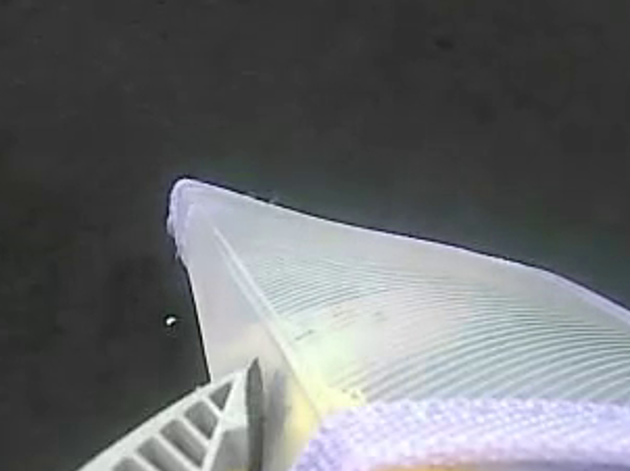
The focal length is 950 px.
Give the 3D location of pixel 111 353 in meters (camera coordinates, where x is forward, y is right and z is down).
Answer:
(0.311, -0.066, 0.038)

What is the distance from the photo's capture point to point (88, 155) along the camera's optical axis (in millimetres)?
338

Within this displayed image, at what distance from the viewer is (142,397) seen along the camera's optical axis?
307 millimetres

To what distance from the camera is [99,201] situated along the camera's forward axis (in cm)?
33.1

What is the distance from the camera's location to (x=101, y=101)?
0.347 m

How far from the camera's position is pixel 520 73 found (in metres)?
0.380

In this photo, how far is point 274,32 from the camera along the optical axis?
0.371m

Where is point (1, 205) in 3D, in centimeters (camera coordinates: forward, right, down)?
(32.6, -10.5, -1.0)

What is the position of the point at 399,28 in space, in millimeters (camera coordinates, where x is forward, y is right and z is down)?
(380, 34, -83)

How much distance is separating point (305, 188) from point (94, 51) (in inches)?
3.67

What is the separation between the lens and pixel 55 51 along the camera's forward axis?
35.2cm

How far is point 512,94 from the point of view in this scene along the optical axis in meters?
0.375

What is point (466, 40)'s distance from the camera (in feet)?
1.256

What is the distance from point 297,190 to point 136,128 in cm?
6.2

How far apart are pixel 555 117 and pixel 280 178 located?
11.5 centimetres

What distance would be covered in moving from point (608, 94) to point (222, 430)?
0.997ft

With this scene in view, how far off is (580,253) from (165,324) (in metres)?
0.153
